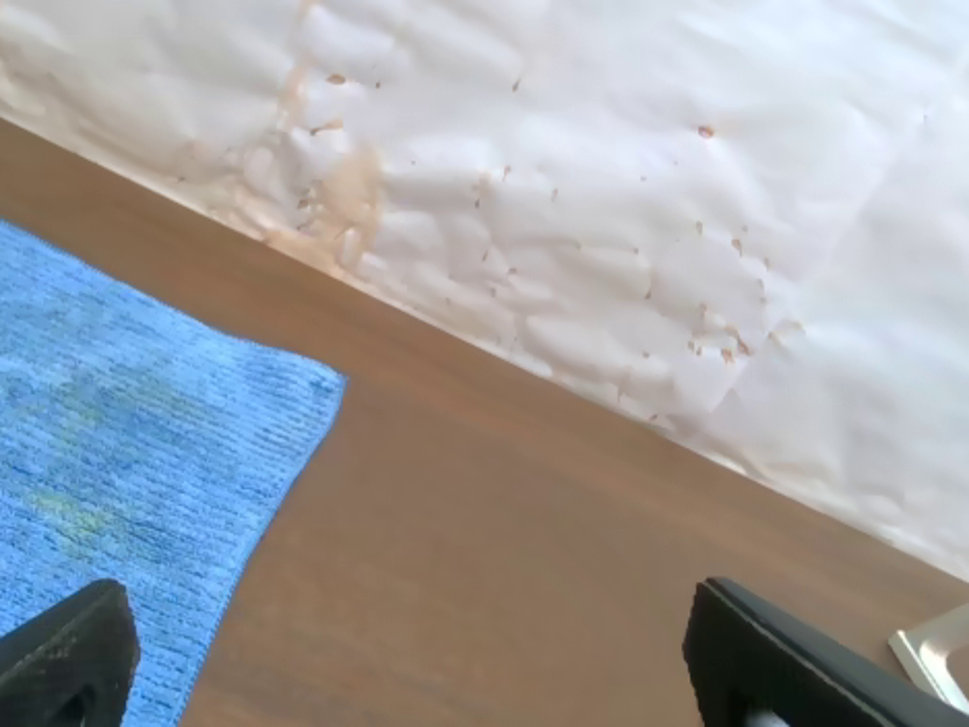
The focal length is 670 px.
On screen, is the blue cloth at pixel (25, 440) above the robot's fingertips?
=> Yes.
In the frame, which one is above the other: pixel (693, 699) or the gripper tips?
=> The gripper tips appear above pixel (693, 699) in the frame.
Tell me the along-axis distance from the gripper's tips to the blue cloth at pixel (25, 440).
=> 185 millimetres ahead.
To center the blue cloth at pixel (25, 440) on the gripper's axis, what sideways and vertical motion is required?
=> The gripper should go 187 millimetres left and 94 millimetres down.
